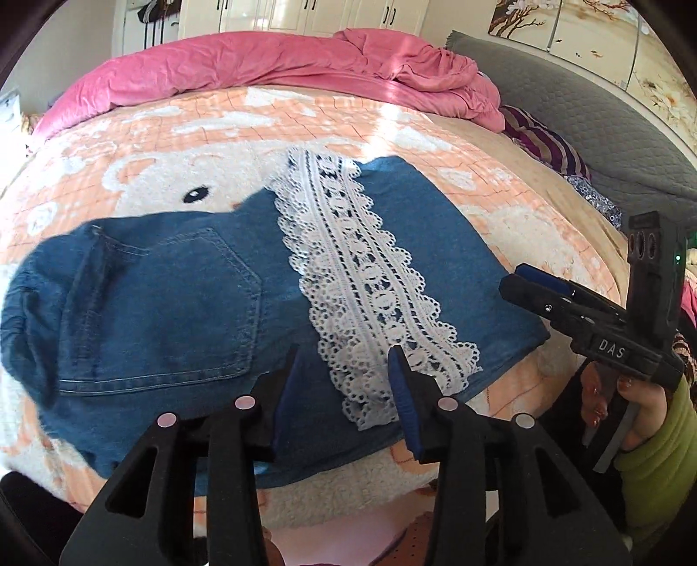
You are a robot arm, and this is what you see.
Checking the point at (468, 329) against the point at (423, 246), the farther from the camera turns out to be the point at (423, 246).
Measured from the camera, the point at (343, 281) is 15.4 cm away.
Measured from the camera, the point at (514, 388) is 15.7 cm away.
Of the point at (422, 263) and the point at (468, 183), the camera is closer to the point at (422, 263).
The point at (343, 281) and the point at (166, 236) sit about 12.0 cm from each other.
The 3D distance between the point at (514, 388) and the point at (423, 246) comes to 12.7 cm.
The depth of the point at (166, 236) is 14.5 cm.
